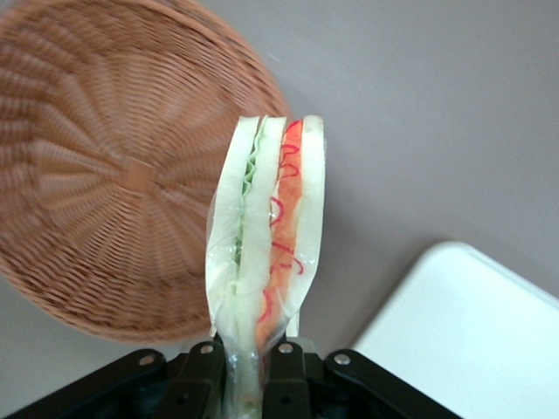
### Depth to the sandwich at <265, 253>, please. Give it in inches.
Around 5.3 inches.

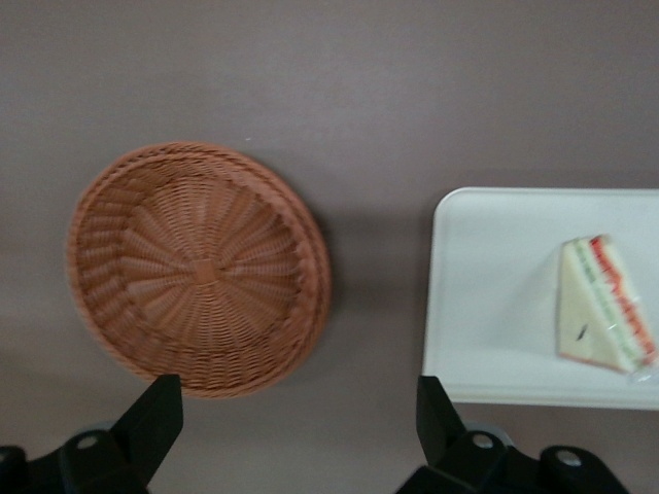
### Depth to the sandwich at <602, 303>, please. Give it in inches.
Around 16.4 inches.

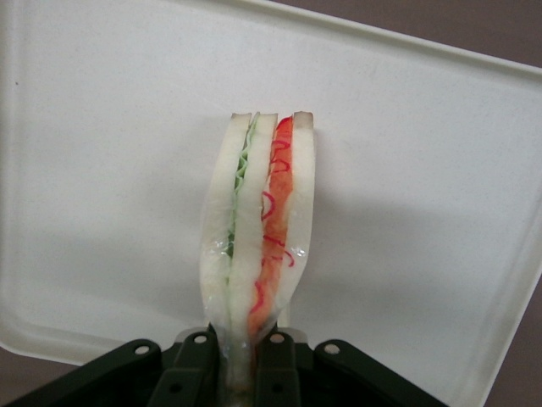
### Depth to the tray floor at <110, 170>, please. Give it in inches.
Around 8.7 inches.

